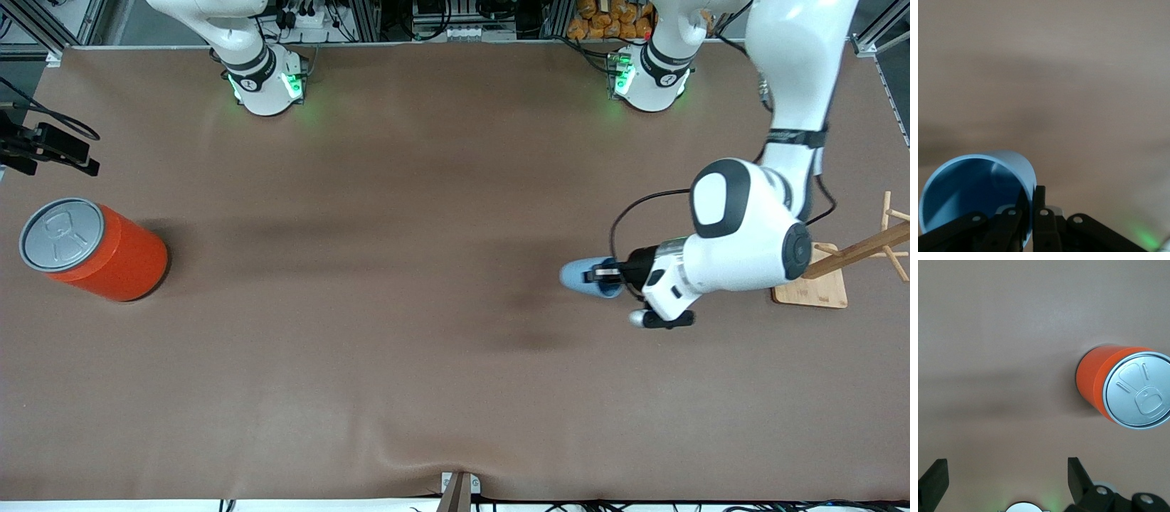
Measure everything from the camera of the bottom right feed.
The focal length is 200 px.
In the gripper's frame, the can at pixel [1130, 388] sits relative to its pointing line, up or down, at 1.0 inches up.
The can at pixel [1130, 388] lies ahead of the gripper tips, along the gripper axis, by 9.9 inches.
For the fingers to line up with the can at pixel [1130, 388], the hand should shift 9.2 inches to the right.
